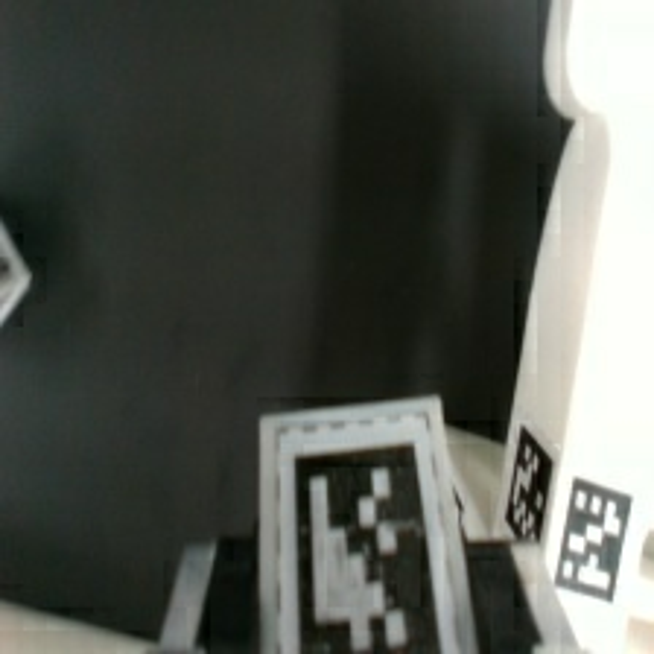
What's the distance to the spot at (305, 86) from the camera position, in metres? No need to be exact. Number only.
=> 0.21
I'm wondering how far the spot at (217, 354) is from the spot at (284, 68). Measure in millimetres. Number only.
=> 81
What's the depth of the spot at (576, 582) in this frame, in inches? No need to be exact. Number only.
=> 5
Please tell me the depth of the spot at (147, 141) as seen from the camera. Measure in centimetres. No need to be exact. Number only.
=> 21
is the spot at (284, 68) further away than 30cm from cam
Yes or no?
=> no
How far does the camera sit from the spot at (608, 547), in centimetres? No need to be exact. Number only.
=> 14
